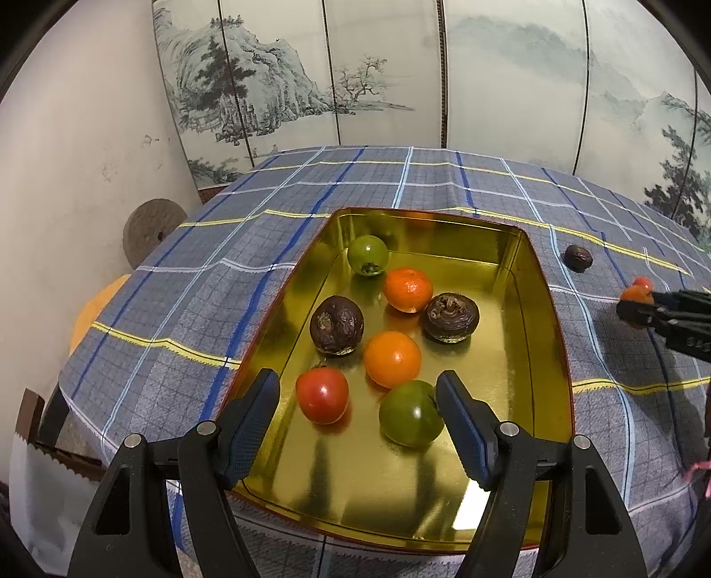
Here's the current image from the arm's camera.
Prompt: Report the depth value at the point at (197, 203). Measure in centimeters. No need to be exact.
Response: 151 centimeters.

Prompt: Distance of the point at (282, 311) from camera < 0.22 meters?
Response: Yes.

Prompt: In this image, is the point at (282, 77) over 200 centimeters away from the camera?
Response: No.

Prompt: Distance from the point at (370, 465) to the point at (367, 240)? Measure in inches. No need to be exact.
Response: 7 inches.

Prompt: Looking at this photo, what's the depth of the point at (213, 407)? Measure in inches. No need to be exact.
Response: 7 inches.

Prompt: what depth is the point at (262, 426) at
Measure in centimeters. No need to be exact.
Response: 9 centimeters.

